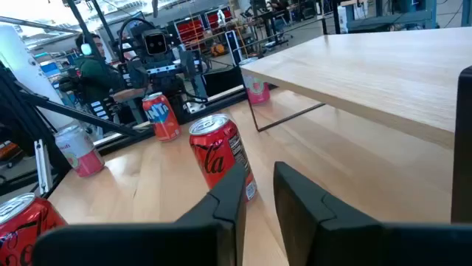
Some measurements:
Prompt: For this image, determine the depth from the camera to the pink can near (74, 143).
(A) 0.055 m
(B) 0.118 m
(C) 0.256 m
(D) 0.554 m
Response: D

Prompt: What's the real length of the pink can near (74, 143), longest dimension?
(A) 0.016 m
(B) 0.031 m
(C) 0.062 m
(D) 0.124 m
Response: D

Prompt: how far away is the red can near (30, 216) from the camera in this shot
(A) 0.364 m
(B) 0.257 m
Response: B

